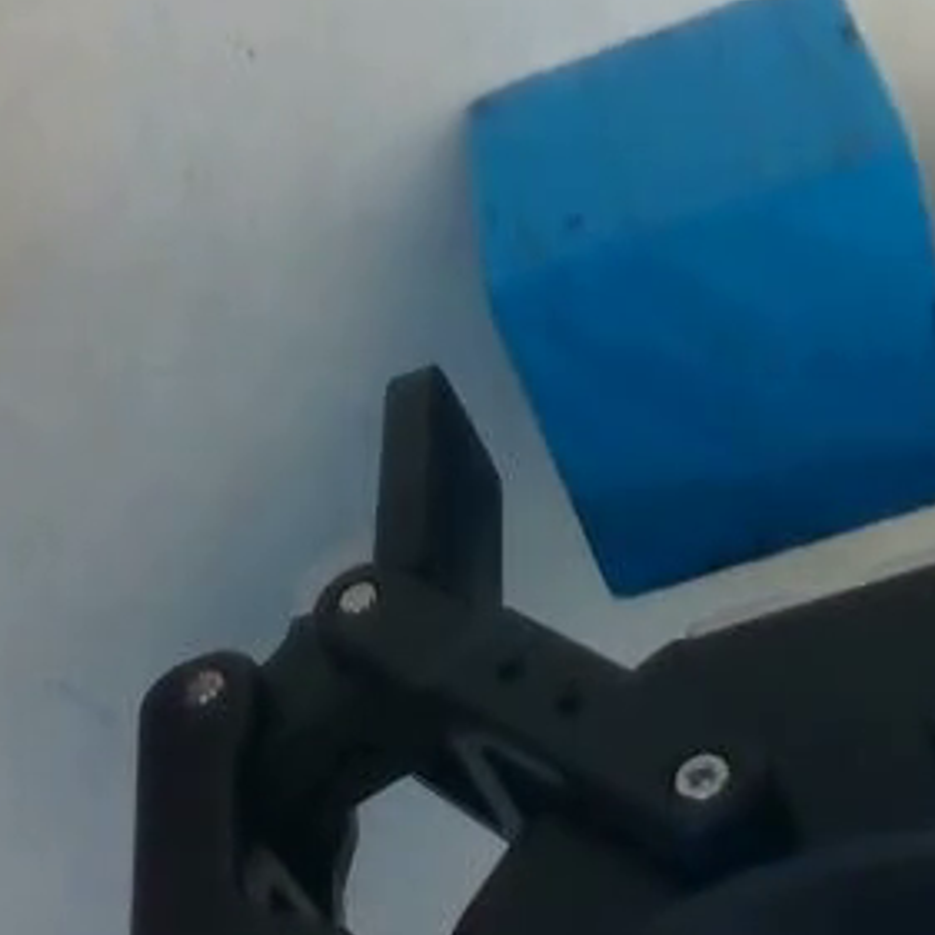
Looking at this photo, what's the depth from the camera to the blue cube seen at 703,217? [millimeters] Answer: approximately 220 mm
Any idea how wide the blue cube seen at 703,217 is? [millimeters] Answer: approximately 48 mm
